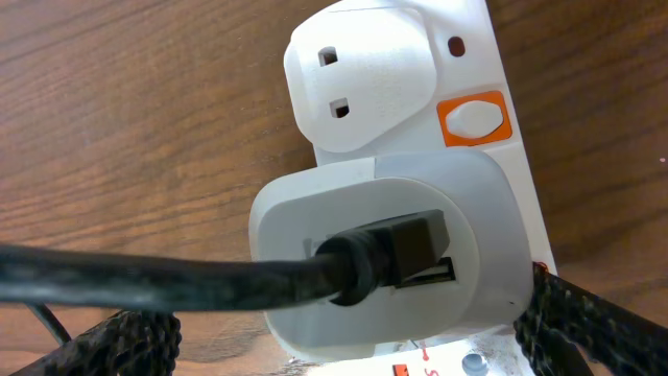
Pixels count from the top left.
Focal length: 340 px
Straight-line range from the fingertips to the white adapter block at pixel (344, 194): 0.04 meters.
